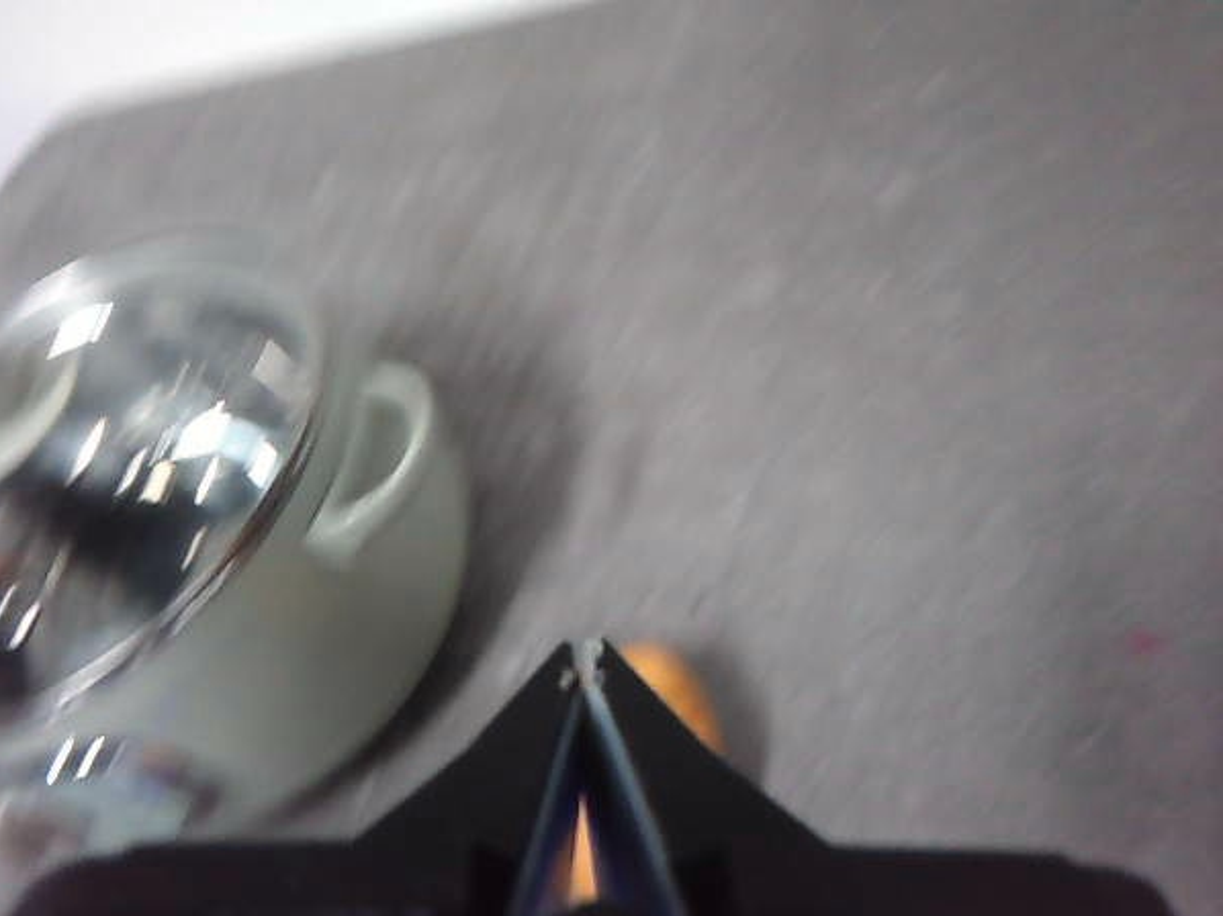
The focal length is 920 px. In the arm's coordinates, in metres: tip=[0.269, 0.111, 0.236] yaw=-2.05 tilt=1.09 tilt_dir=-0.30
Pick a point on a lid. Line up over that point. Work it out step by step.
Lid: pixel (111, 438)
Where the gripper would land: below the picture
Gap right in the picture ≈ -0.249 m
Gap up in the picture ≈ 0.203 m
Picture right, in the arm's axes = (cos(yaw), sin(yaw)) = (cos(-2.05), sin(-2.05)) = (-0.461, -0.887)
Picture up, in the arm's axes = (-sin(yaw), cos(yaw)) = (0.887, -0.461)
Move = gap right · picture right + gap up · picture up = -0.249 · (-0.461, -0.887) + 0.203 · (0.887, -0.461) = (0.295, 0.127) m
Goal = tip + move = (0.269, 0.111) + (0.295, 0.127) = (0.564, 0.238) m
Length of the move = √(0.295² + 0.127²) = 0.321 m
Lined up already (within 0.02 m)? 0.321 ≥ 0.02, so no
